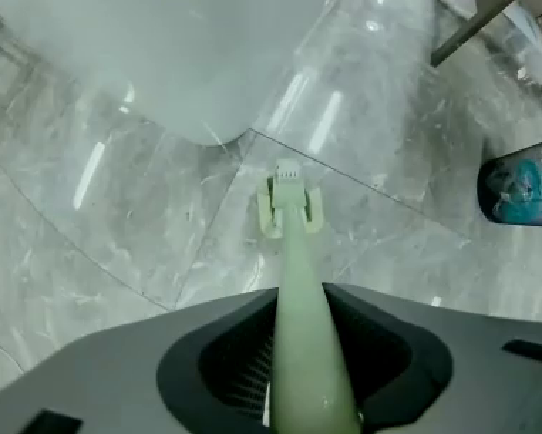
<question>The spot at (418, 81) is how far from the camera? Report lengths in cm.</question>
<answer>I'd estimate 40.8 cm.</answer>
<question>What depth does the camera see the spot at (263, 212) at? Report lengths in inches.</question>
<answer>12.2 in from the camera.</answer>
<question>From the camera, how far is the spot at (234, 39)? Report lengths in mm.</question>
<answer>Roughly 180 mm.</answer>
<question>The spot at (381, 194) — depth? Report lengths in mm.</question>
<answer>About 418 mm.</answer>
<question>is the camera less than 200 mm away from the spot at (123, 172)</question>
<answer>No.</answer>
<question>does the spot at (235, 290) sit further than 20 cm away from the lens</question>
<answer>Yes.</answer>
